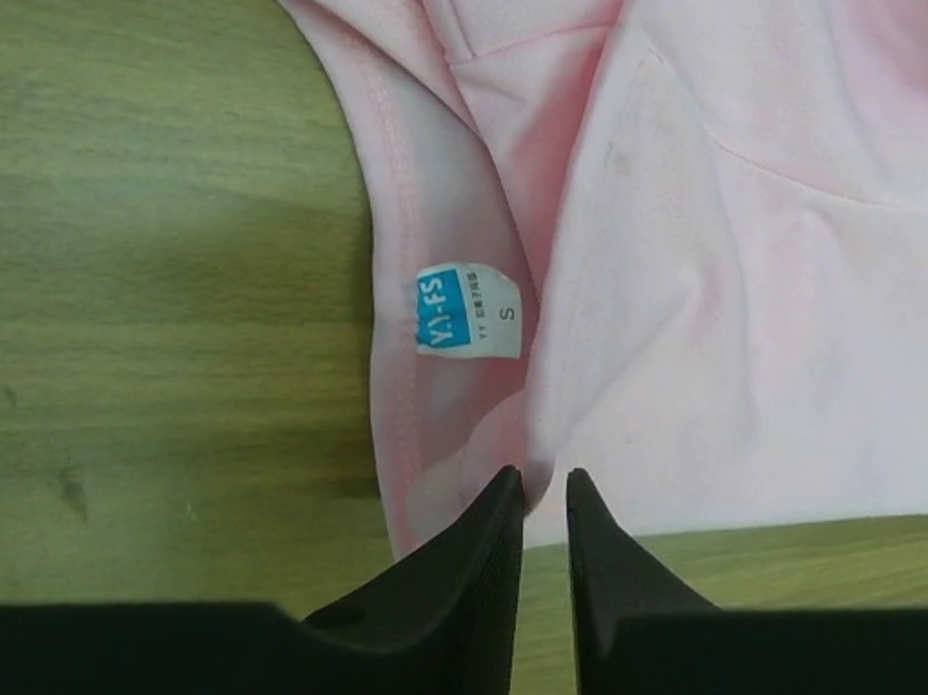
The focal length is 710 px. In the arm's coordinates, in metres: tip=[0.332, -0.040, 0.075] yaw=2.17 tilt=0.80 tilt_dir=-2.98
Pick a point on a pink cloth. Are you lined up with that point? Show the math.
Pink cloth: pixel (807, 202)
Spot straight below the gripper: (472, 433)
Error right in the image: about 0.109 m
Error up in the image: about 0.065 m
Image right, in the arm's axes = (cos(yaw), sin(yaw)) = (cos(2.17), sin(2.17)) = (-0.564, 0.826)
Image up, in the arm's axes = (-sin(yaw), cos(yaw)) = (-0.826, -0.564)
Move = error right * image right + error up * image up = 0.109 * (-0.564, 0.826) + 0.065 * (-0.826, -0.564) = (-0.115, 0.053) m
Goal = tip + move = (0.332, -0.040) + (-0.115, 0.053) = (0.217, 0.013) m
Distance to move = sqrt((-0.115)^2 + 0.053^2) = 0.127 m
Lined up (within 0.02 m)? 0.127 >= 0.02, so no
